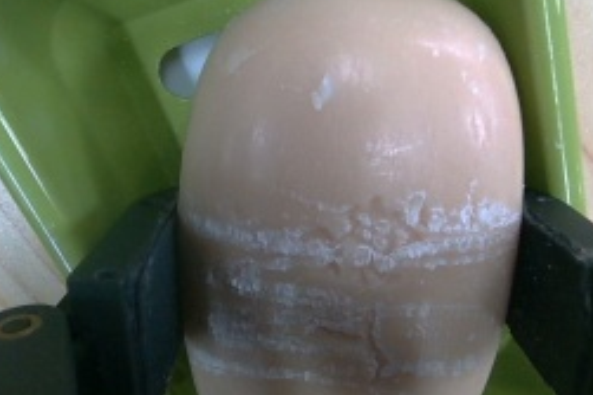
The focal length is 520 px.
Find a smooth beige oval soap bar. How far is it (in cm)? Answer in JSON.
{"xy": [350, 197], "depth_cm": 7.2}
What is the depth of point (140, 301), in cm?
6.9
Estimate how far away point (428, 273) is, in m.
0.076
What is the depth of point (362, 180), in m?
0.071
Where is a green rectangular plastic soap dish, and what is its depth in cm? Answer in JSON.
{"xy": [69, 1], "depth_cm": 9.4}
